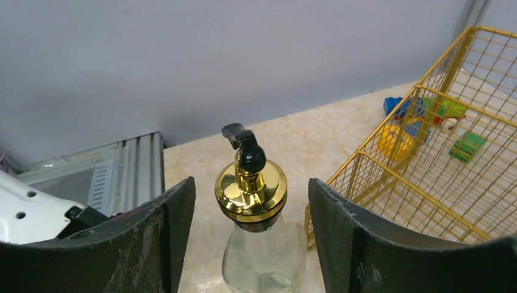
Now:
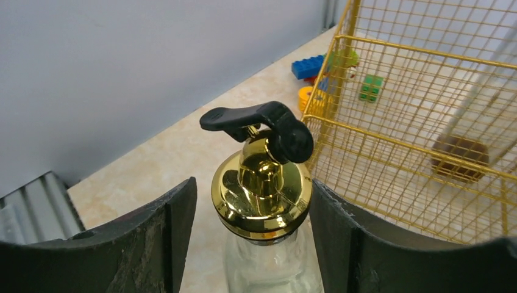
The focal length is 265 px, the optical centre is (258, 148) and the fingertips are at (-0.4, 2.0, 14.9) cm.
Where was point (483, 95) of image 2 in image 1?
out of view
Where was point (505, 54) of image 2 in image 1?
out of view
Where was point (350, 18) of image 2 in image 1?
[448, 69]
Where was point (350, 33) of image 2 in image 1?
[444, 85]
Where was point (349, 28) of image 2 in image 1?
[444, 79]
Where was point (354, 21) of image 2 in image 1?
[453, 73]
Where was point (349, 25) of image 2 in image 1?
[446, 76]
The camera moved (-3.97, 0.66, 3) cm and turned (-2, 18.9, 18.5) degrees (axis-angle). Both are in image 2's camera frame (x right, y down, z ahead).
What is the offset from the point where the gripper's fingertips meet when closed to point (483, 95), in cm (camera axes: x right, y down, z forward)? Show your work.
Match in image 1: out of view, so can't triangulate
Depth ≈ 26.4 cm
Right of the camera ≈ 22.8 cm
Down from the camera ≈ -5.3 cm
From the fingertips = (right, down, depth) - fingertips = (22.8, -5.3, 26.4) - (-0.4, 2.0, 14.9) = (23.2, -7.3, 11.5) cm
Between the fingers? no
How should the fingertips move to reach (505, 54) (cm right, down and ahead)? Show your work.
Match in image 1: out of view, so can't triangulate
Depth ≈ 23.2 cm
Right of the camera ≈ 21.9 cm
Down from the camera ≈ -8.4 cm
From the fingertips = (right, down, depth) - fingertips = (21.9, -8.4, 23.2) - (-0.4, 2.0, 14.9) = (22.3, -10.4, 8.3) cm
Between the fingers? no
